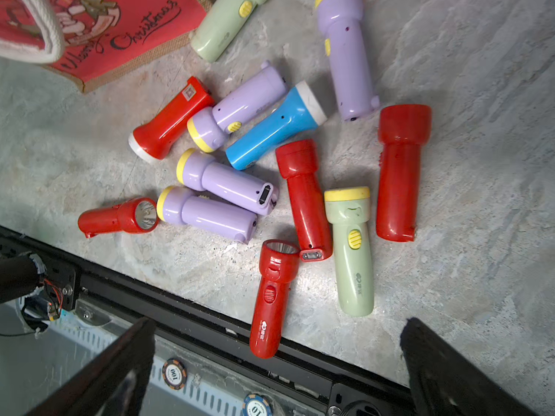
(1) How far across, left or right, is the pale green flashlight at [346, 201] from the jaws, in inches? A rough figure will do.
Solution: Right: 3 inches
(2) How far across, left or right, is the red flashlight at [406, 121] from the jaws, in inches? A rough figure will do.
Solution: Right: 5 inches
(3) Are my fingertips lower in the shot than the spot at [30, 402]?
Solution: No
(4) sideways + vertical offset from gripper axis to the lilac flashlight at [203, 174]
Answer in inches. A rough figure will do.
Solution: Left: 3 inches and down: 1 inch
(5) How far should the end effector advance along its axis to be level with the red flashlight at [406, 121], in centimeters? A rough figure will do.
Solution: 17 centimeters
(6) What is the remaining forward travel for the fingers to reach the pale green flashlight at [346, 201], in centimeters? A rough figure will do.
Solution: 15 centimeters
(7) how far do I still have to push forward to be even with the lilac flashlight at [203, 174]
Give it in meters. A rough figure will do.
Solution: 0.21 meters
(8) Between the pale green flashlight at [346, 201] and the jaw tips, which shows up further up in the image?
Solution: The pale green flashlight at [346, 201]
